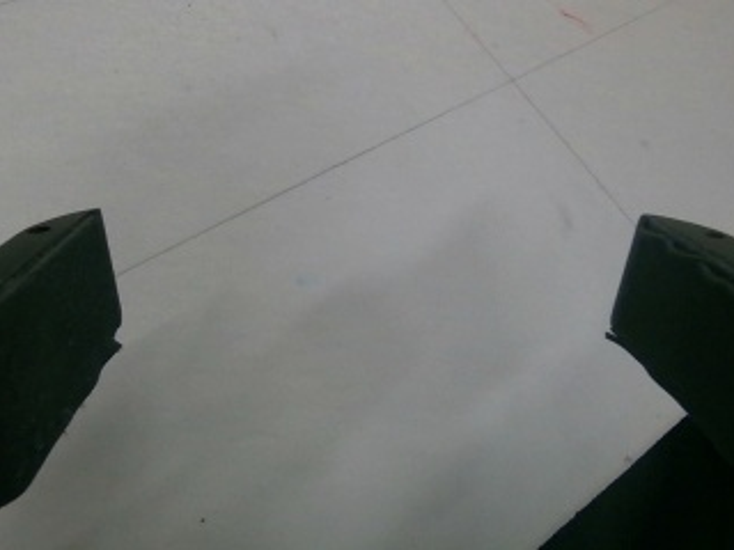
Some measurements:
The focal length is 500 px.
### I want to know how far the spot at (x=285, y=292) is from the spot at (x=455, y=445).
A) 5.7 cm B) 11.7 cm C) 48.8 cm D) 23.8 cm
A)

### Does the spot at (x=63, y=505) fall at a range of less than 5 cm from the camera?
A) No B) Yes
A)

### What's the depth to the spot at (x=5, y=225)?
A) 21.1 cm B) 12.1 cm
B)

